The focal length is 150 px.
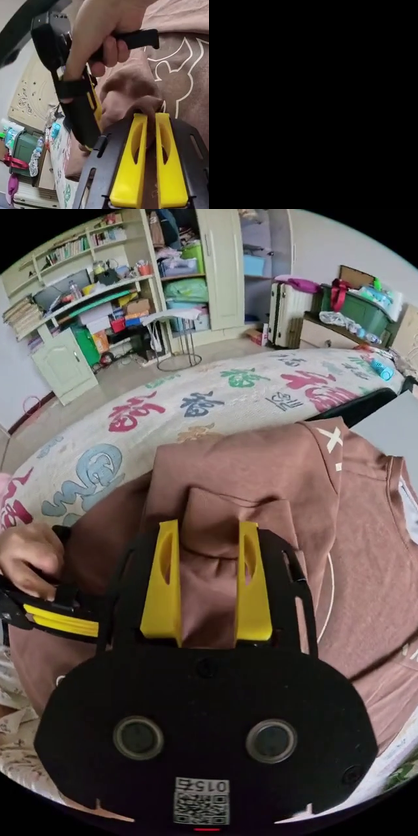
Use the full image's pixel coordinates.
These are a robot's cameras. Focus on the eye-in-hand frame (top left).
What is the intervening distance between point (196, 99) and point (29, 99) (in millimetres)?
2502

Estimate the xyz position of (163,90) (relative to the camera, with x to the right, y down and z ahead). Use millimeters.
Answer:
(94, -24, 224)

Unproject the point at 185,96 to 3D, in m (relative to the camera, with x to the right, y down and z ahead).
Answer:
(0.108, -0.012, 0.179)

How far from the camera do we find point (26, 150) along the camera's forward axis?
6.466ft

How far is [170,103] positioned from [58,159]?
92.2 cm

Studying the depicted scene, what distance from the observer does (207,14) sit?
0.18 metres

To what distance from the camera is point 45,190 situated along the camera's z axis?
6.924 ft

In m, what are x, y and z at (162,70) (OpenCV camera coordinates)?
(0.100, -0.062, 0.243)

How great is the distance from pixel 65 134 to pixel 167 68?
863 mm

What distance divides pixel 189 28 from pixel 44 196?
2624 millimetres

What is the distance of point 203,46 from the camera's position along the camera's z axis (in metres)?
0.18

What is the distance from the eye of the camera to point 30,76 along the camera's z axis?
2.30 metres

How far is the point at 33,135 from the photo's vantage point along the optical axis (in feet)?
7.53

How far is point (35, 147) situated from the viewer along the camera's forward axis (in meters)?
2.04

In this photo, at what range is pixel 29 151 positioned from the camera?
1988mm

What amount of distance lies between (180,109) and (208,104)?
0.04 metres

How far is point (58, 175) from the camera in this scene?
2.793 ft
